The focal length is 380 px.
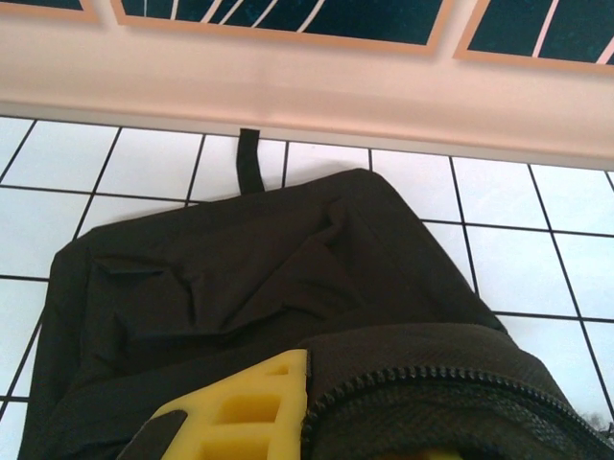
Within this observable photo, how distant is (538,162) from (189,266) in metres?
0.43

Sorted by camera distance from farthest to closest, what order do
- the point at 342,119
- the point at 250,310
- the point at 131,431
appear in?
1. the point at 342,119
2. the point at 250,310
3. the point at 131,431

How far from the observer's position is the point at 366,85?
16.92 inches

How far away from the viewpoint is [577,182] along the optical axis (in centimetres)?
45.8

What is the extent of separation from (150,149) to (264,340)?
0.867 ft

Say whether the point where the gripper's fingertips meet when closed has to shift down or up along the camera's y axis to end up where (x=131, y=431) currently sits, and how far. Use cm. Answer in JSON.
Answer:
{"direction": "down", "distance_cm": 10.1}

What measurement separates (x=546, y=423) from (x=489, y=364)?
1.1cm

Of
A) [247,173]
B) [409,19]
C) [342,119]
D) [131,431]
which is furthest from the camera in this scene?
[342,119]

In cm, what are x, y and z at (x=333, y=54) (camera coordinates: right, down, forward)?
(3.0, -18.9, 40.1)

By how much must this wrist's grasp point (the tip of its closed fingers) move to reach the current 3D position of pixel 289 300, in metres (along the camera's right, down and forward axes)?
(-0.015, 0.026, 0.239)

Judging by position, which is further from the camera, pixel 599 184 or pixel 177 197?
pixel 599 184

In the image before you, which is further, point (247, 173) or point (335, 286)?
point (247, 173)

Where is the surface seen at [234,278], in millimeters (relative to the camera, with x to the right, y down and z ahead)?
(-64, 42, 342)

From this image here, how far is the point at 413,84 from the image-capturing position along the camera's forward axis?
42.6 cm

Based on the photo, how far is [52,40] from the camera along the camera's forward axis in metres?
0.40

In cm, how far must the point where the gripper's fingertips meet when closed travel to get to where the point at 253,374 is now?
2.1

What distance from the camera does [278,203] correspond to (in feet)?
1.28

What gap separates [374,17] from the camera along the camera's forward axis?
0.37 m

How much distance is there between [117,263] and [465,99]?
1.353ft

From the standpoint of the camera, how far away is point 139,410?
26.4cm

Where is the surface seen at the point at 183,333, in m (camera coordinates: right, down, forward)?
(-0.100, 0.083, 0.312)

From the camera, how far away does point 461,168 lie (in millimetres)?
456

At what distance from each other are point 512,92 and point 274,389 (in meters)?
0.47

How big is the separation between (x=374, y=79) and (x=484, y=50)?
0.376ft

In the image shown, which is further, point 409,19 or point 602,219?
point 602,219

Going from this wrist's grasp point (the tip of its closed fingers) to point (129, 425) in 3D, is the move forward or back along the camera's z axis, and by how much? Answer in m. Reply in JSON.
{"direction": "forward", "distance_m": 0.164}

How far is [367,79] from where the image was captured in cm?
42.3
